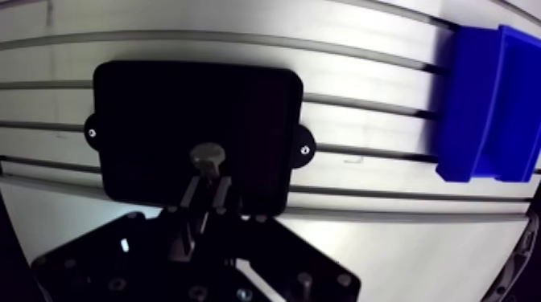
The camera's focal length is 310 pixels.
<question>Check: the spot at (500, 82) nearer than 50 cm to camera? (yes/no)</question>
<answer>Yes</answer>
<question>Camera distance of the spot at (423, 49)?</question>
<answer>26.7 cm</answer>
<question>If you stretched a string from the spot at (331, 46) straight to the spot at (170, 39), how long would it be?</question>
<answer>15.1 cm</answer>
